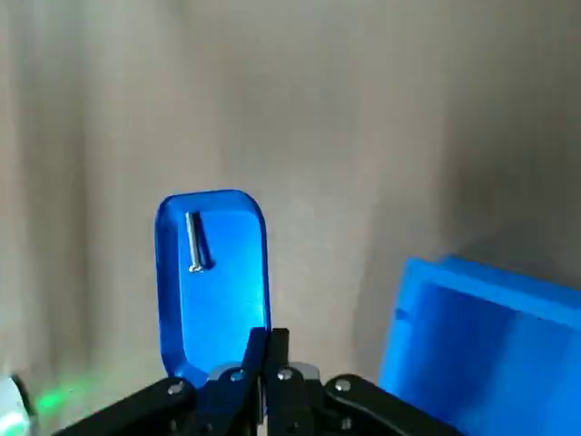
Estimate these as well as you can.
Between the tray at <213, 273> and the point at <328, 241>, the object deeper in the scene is the point at <328, 241>.
